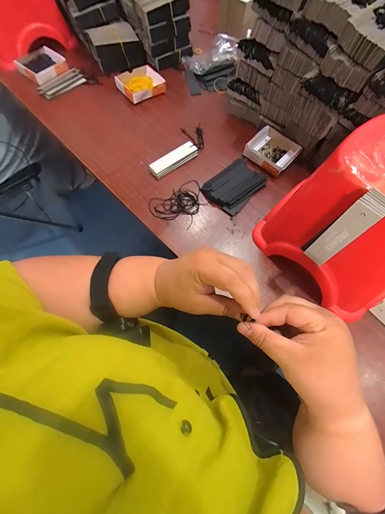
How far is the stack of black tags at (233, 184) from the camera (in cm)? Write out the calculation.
Edges: (247, 162), (209, 202)
Actual size ≈ 12.9 cm
Apparent size = √((247 − 209)² + (202 − 162)²) = 55 px
Focal length ≈ 240 px
Distance from the camera = focal length × actual size / apparent size = 240 × 12.9 / 55 = 56.3 cm
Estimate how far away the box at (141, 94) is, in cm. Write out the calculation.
Edges: (121, 93), (162, 76)
Actual size ≈ 12.8 cm
Apparent size = √((162 − 121)² + (93 − 76)²) = 44 px
Distance from the camera = focal length × actual size / apparent size = 240 × 12.8 / 44 = 69.8 cm
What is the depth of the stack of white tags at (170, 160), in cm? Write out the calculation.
Edges: (151, 173), (196, 146)
Actual size ≈ 13.0 cm
Apparent size = √((196 − 151)² + (173 − 146)²) = 52 px
Distance from the camera = focal length × actual size / apparent size = 240 × 13.0 / 52 = 60.0 cm
